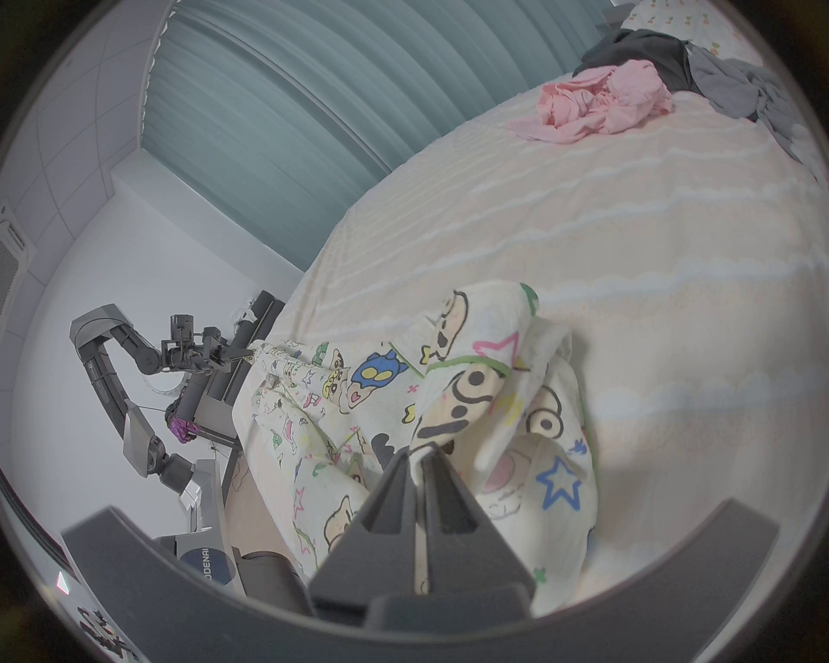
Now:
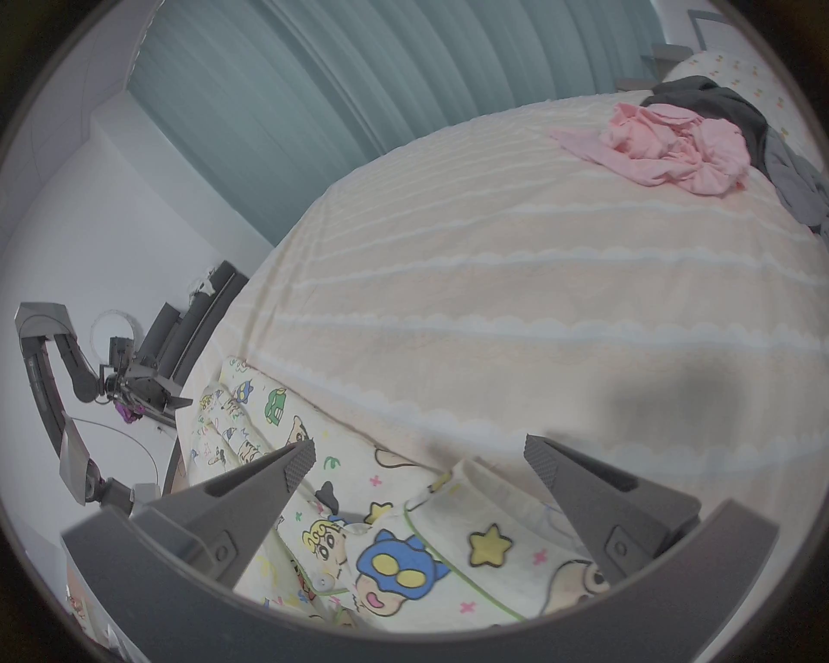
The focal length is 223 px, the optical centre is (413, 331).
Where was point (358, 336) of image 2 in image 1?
[375, 295]
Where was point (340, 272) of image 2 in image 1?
[362, 266]
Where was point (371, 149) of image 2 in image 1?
[377, 169]
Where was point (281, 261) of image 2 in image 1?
[316, 274]
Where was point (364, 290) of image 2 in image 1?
[378, 270]
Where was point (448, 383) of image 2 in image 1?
[425, 296]
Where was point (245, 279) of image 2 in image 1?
[283, 302]
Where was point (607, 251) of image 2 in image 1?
[525, 196]
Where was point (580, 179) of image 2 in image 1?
[520, 156]
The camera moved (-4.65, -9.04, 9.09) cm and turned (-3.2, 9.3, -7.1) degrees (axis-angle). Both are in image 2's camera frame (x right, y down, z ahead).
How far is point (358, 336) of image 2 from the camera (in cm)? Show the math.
Same point in image 1: (375, 295)
Lens distortion: small
Without the rotation = (375, 295) rotated by (3.2, -9.3, 7.1) degrees = (342, 273)
Shift in y = 273 - 336 = -63 px
Pixels from centre = 273 - 331 = -58 px
Depth = (focal length × move down - pixels from centre × move ahead) / shift = (223 × (-9.04) - (-58) × 9.09) / (-63) = (-2015.92 - (-527.22)) / (-63) = -1488.7 / (-63) = 23.6 cm
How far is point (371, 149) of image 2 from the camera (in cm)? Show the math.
Same point in image 1: (377, 169)
Lens distortion: too large to triangulate
Depth ≈ 110.4 cm
